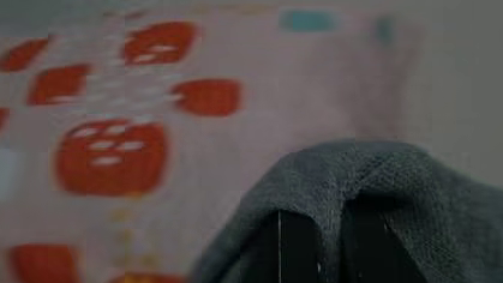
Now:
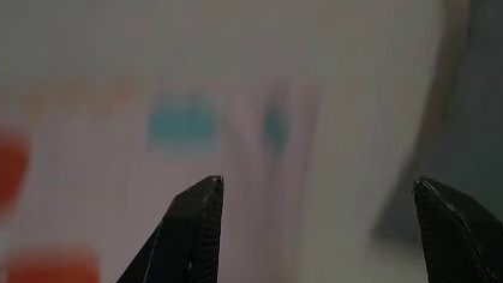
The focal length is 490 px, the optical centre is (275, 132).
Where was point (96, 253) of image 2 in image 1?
[253, 80]
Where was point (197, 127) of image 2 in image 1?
[328, 24]
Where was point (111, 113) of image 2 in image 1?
[265, 14]
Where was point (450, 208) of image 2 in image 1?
on the gripper
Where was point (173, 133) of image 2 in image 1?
[310, 25]
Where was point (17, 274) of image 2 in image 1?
[201, 88]
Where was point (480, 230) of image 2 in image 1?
on the gripper
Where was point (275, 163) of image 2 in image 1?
[393, 72]
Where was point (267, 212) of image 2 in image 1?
[384, 101]
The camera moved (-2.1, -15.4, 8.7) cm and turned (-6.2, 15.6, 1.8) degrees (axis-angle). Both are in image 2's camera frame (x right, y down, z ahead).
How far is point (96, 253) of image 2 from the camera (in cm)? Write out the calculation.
In image 1: (253, 80)
Lens distortion: small
Corrected for the turn = (253, 80) rotated by (6.2, -15.6, -1.8) degrees = (110, 24)
Shift in y = 24 - 253 = -229 px
Pixels from centre = 24 - 132 = -108 px
Depth = (focal length * move down - pixels from centre * move ahead) / shift = (490 * (-15.4) - (-108) * 8.7) / (-229) = (-7546 - (-939.6)) / (-229) = -6606.4 / (-229) = 28.8 cm
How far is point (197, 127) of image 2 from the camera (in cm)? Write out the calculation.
In image 1: (328, 24)
Lens distortion: small
Corrected for the turn = (328, 24) rotated by (6.2, -15.6, -1.8) degrees = (189, -34)
Shift in y = -34 - 127 = -161 px
Pixels from centre = -34 - 132 = -166 px
Depth = (focal length * move down - pixels from centre * move ahead) / shift = (490 * (-15.4) - (-166) * 8.7) / (-161) = (-7546 - (-1444.2)) / (-161) = -6101.8 / (-161) = 37.9 cm
